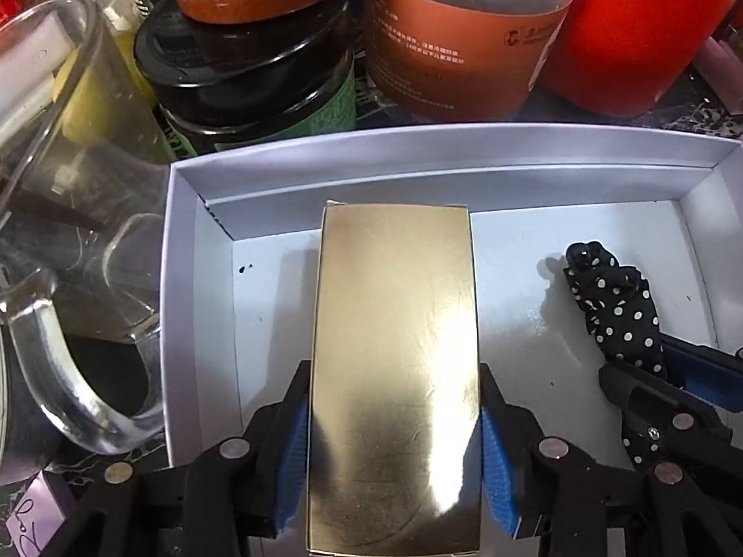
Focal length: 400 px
Is the red container nearer to the camera than the shiny gold box, or the other way round?
Answer:
shiny gold box
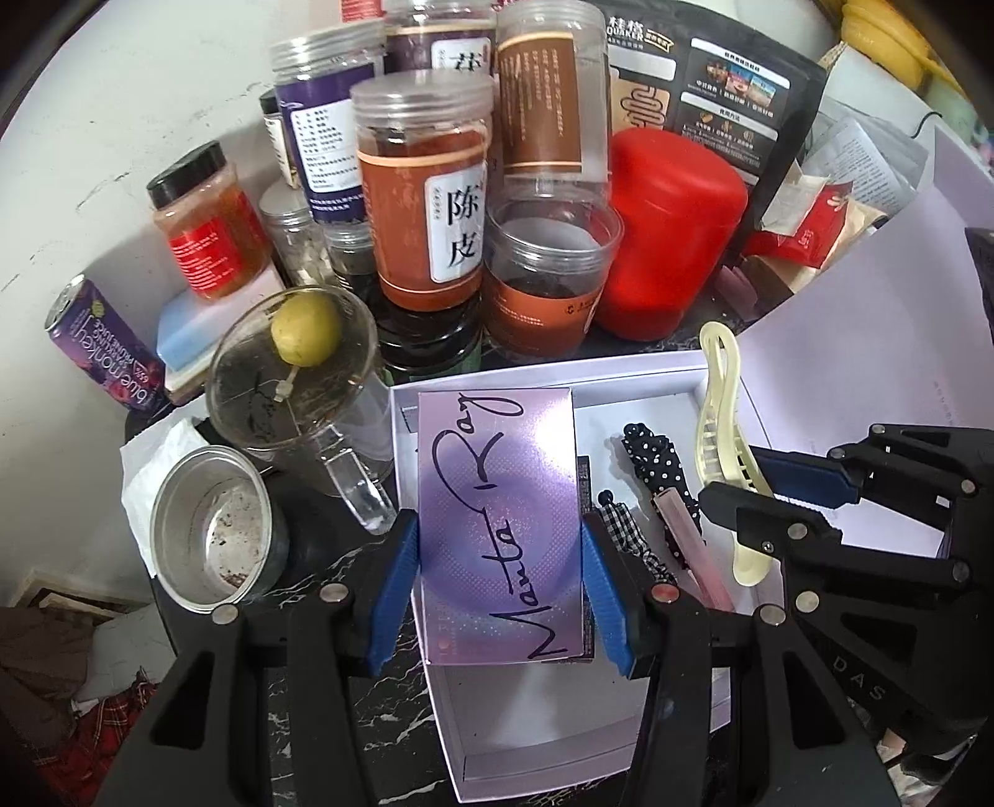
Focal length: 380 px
Is the metal bowl nearer to the camera than the purple box seen at (498, 503), or the other way round?
Answer:
purple box
